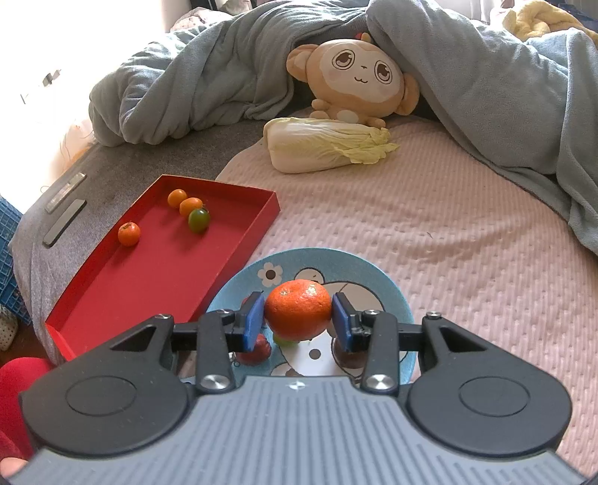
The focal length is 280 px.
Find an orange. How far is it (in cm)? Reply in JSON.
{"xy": [298, 315], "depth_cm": 13.4}
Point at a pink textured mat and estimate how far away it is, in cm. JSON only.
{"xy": [448, 231], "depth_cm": 30.1}
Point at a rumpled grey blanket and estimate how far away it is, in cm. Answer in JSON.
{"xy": [194, 85], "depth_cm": 50.6}
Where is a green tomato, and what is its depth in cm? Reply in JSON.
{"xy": [198, 220], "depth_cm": 36.0}
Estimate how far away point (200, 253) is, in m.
0.350
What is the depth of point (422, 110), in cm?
45.1
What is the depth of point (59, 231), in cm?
46.8
